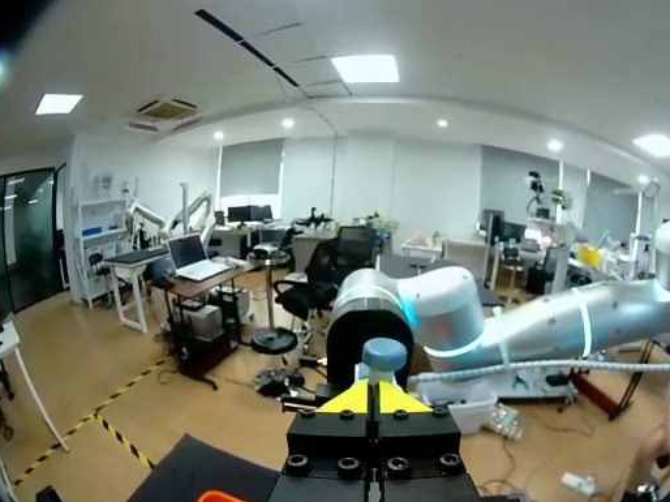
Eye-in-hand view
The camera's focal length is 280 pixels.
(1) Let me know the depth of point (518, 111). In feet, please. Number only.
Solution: 8.3
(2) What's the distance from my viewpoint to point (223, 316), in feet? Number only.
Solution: 7.6
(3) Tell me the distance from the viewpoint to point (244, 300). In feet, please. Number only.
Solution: 8.7
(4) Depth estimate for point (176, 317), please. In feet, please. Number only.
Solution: 7.6
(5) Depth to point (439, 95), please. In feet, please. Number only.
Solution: 9.1
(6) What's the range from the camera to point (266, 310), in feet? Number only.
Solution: 10.0
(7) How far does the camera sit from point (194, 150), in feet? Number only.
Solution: 16.6
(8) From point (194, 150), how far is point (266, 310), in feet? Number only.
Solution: 13.6
